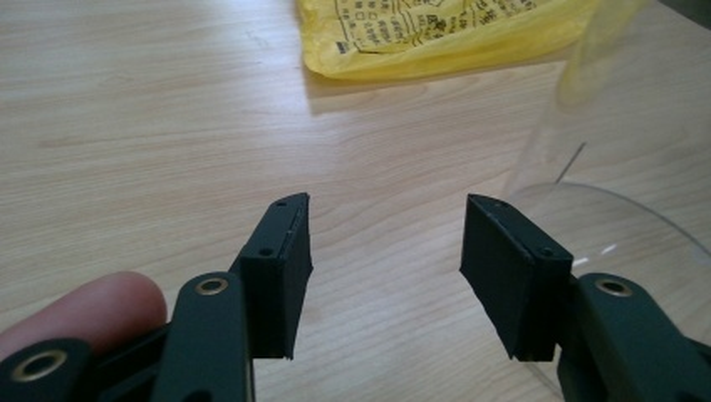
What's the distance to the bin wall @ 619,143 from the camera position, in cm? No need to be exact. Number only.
26

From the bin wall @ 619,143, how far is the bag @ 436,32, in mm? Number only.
163

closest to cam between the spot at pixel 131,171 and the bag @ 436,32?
spot at pixel 131,171

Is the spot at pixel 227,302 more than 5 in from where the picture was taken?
No

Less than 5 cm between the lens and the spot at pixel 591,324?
No

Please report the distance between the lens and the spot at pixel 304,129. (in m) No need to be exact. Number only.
0.24

